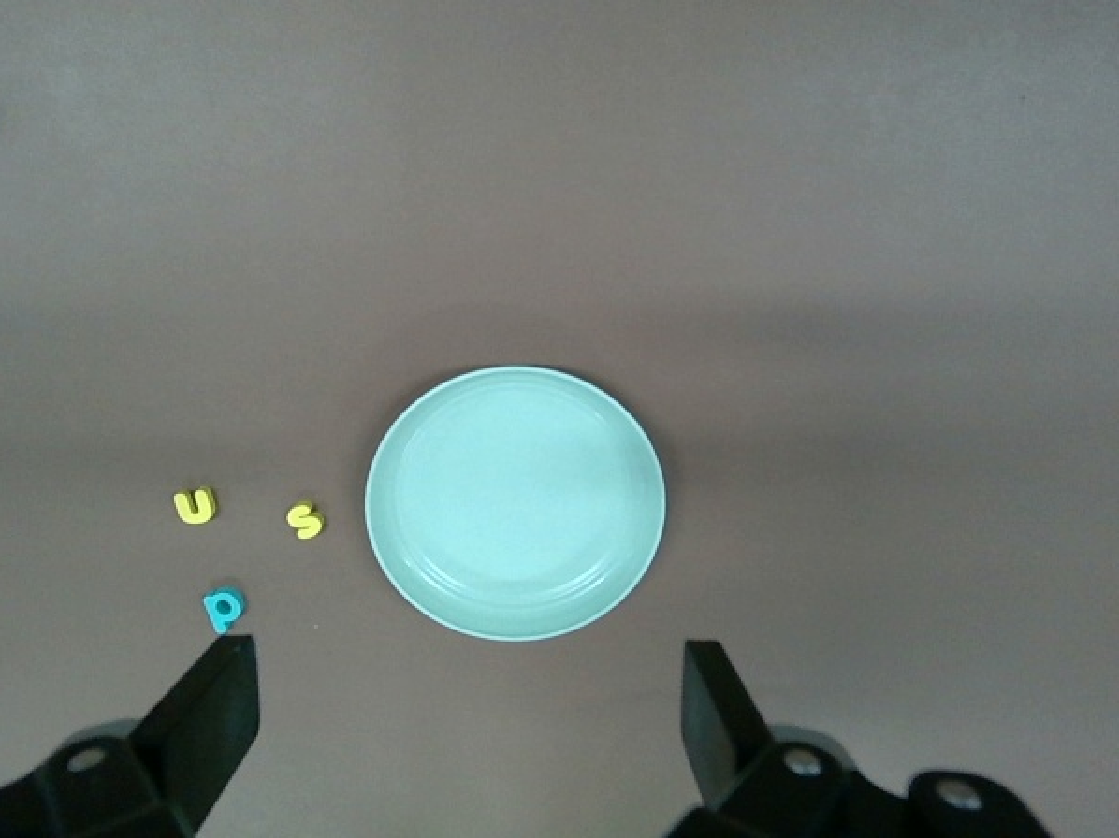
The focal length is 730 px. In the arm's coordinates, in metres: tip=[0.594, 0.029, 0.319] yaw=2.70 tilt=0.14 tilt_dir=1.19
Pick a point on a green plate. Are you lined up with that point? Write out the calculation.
Green plate: at (513, 502)
Spot straight below the gripper: (498, 368)
Error right in the image ≈ 0.009 m
Error up in the image ≈ -0.099 m
Image right, in the arm's axes = (cos(yaw), sin(yaw)) = (cos(2.70), sin(2.70)) = (-0.904, 0.427)
Image up, in the arm's axes = (-sin(yaw), cos(yaw)) = (-0.427, -0.904)
Move = error right × image right + error up × image up = 0.009 × (-0.904, 0.427) + (-0.099) × (-0.427, -0.904) = (0.034, 0.093) m
Goal = tip + move = (0.594, 0.029) + (0.034, 0.093) = (0.628, 0.122) m
Length of the move = √(0.034² + 0.093²) = 0.099 m
Lined up (within 0.02 m)? 0.099 ≥ 0.02, so no
